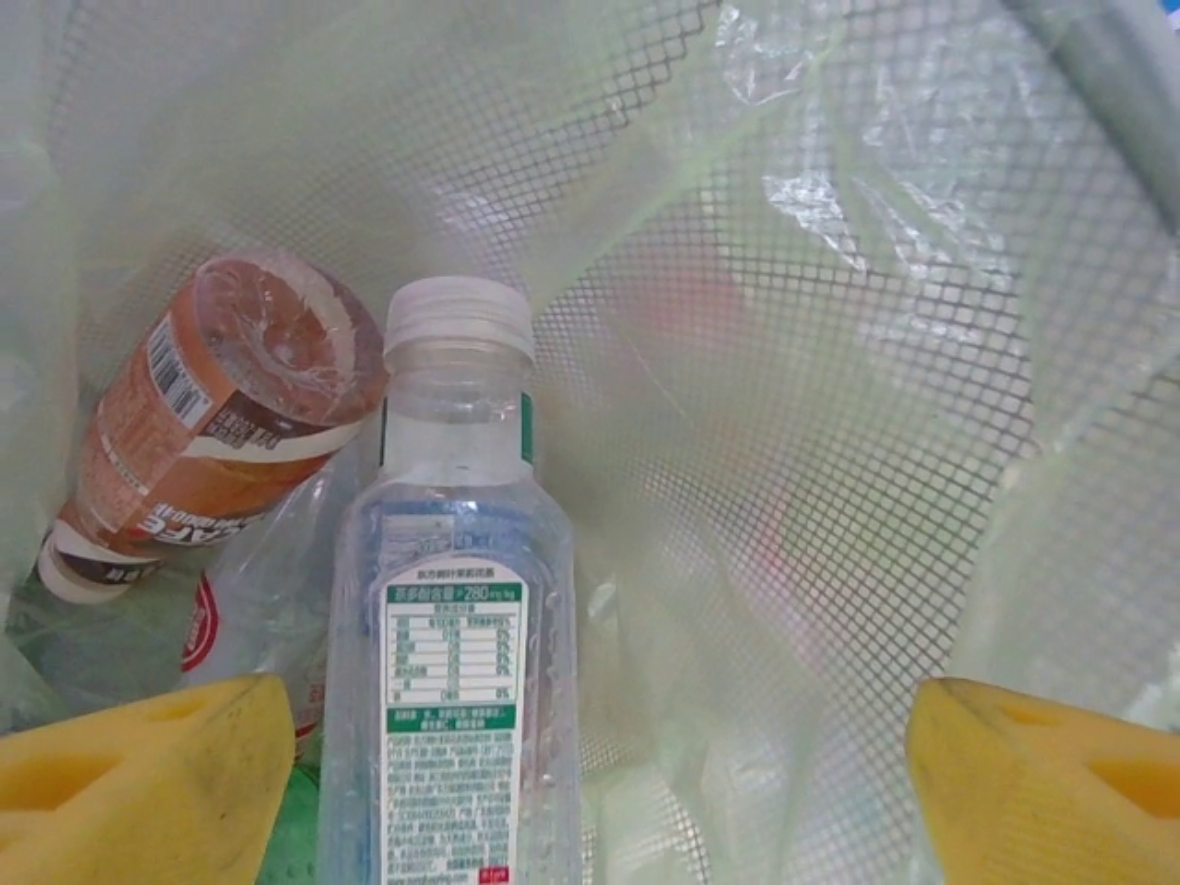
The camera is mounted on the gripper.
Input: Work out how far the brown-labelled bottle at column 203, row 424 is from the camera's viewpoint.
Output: 17.2 cm
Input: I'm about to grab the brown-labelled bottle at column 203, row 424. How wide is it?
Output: 5.2 cm
